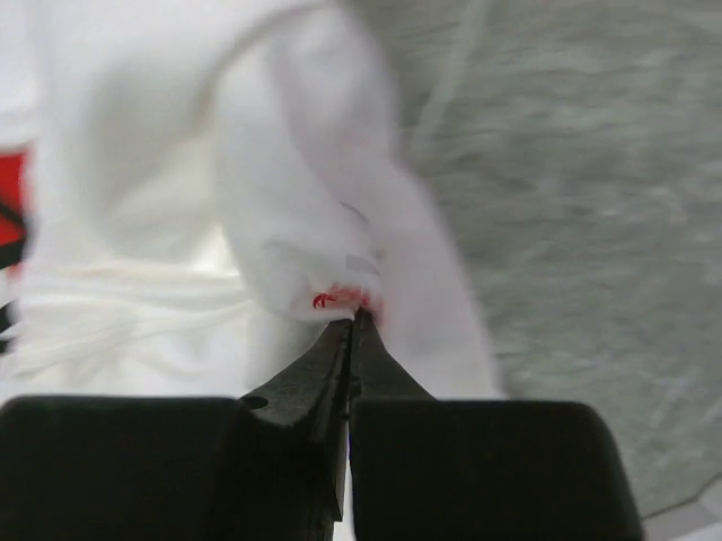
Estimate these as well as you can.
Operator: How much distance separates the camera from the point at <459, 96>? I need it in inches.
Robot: 7.6 in
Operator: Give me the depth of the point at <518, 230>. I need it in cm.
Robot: 21.8 cm
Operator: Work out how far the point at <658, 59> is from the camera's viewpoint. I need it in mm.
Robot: 211 mm
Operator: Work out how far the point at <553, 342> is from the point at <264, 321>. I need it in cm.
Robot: 15.8 cm
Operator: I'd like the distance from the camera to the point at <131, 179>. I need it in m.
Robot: 0.160 m
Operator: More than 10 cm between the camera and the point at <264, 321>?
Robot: yes
